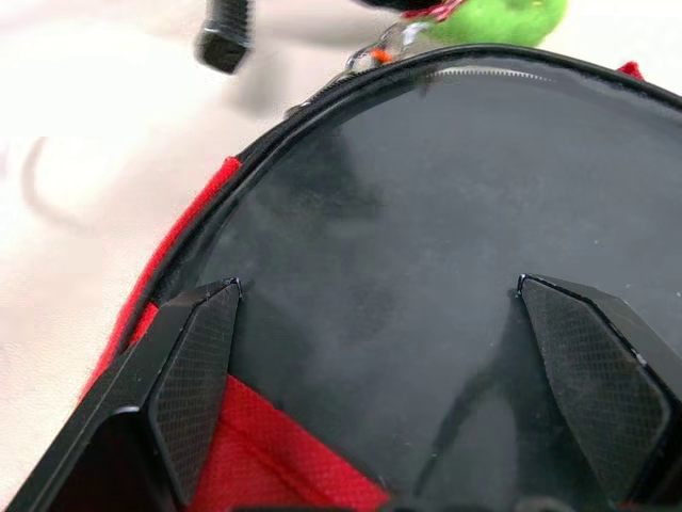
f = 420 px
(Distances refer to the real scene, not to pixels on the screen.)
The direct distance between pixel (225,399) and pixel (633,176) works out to 13 cm.
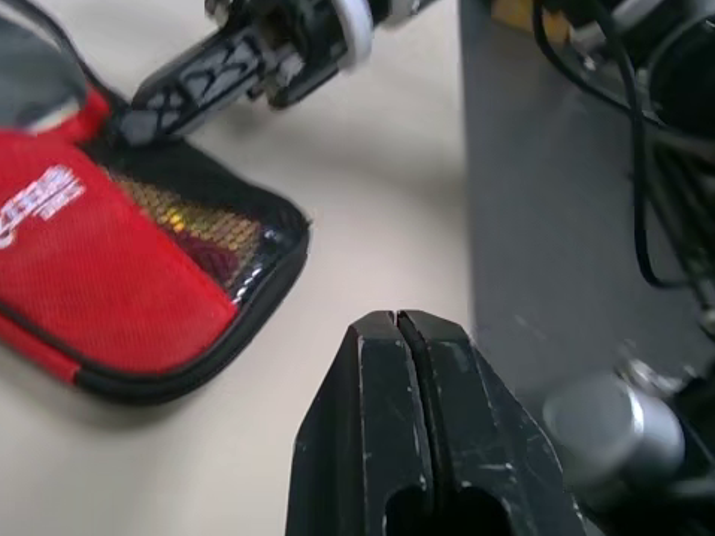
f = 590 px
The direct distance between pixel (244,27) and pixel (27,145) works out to 10 cm.
